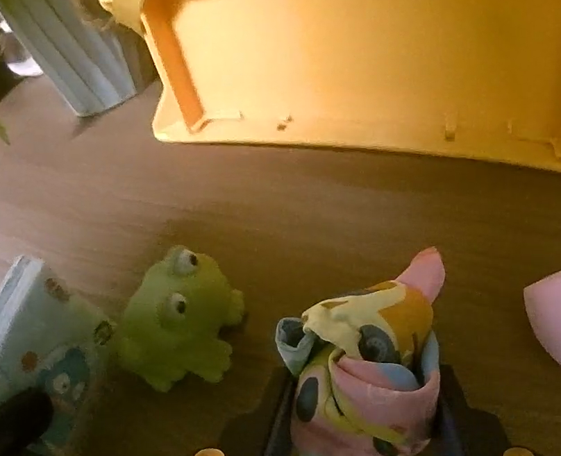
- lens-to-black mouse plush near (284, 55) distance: not in the image
- pixel of the bunched pastel cloth: (362, 377)
- green frog toy pixel: (178, 321)
